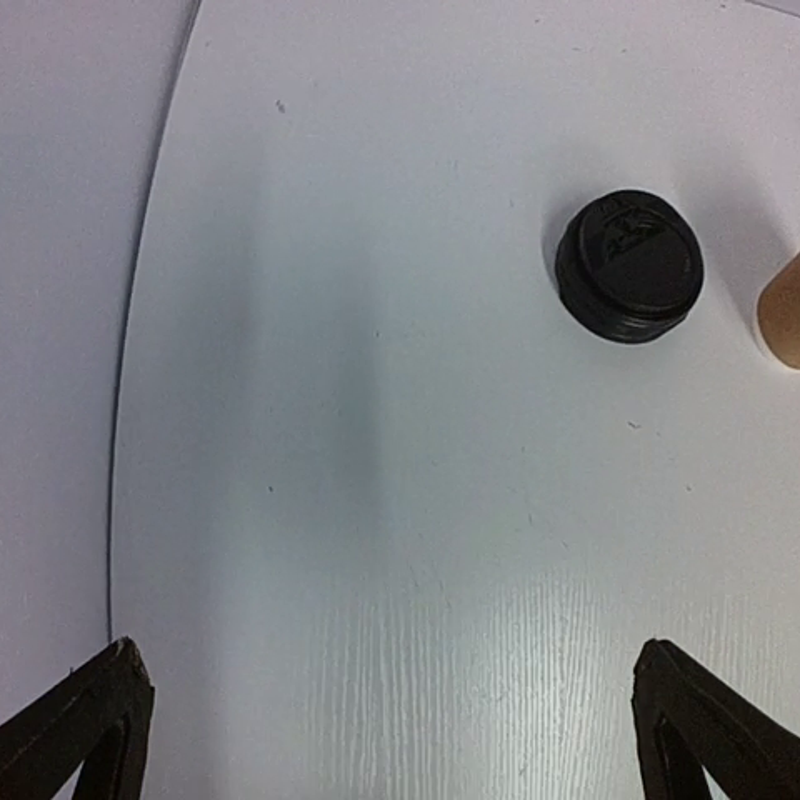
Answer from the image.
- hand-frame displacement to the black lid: 133 mm to the right, 28 mm up, 243 mm forward
